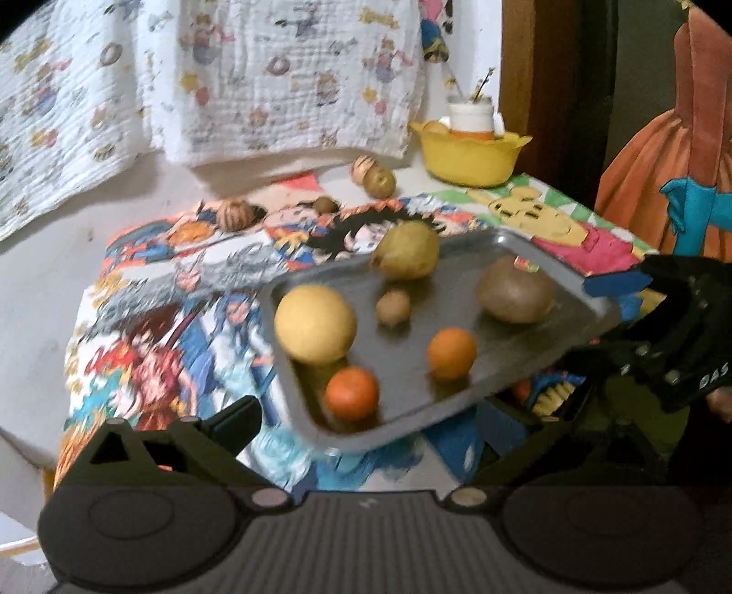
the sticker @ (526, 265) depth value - 25.4cm.
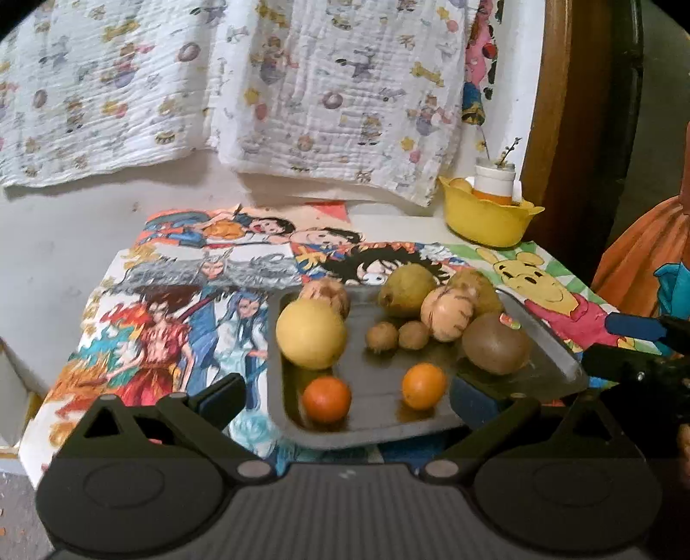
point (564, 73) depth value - 42.6cm.
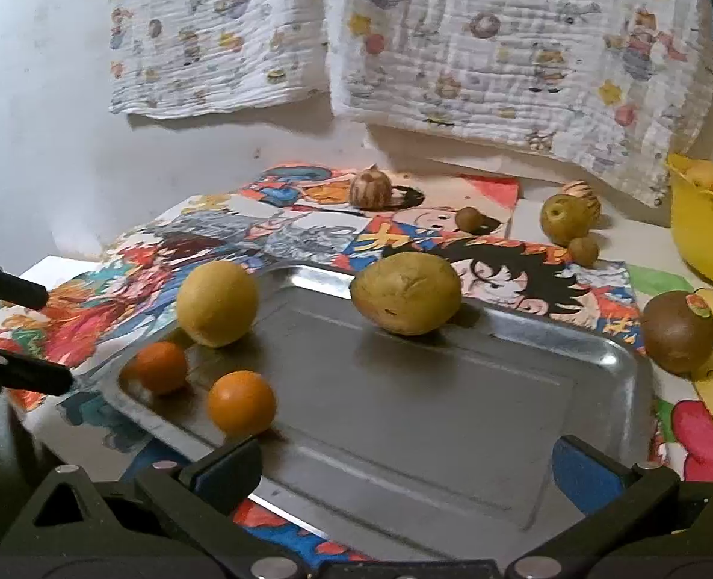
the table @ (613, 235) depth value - 44.9cm.
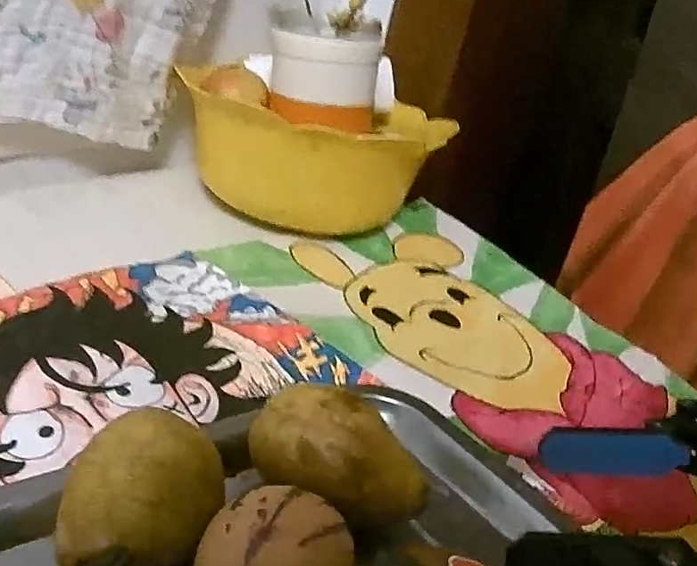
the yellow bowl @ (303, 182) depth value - 46.2cm.
